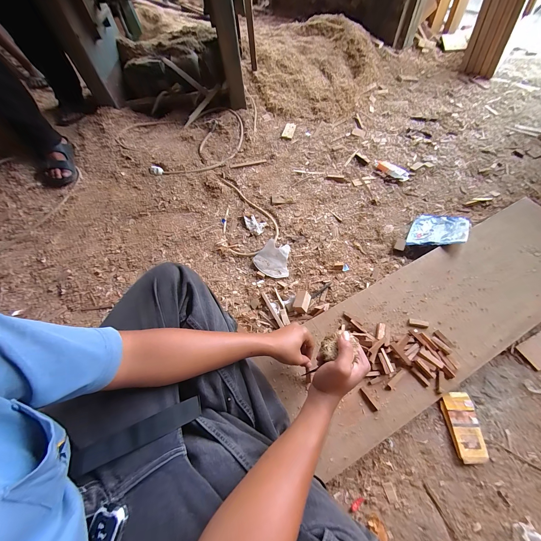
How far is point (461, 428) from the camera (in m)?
0.493
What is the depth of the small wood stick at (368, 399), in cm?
51.0
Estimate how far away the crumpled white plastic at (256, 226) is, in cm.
82.8
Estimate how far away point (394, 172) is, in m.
0.947
